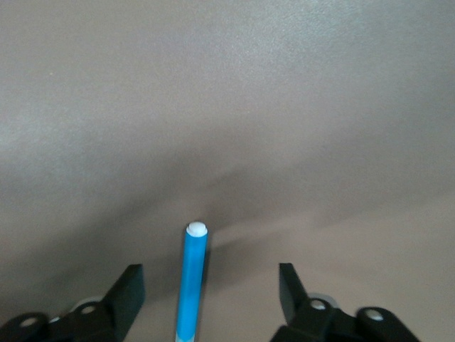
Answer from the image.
Shift needed to aim at the blue marker seen at (192, 281), excluding any forward motion?
left 1.7 cm and down 2.7 cm

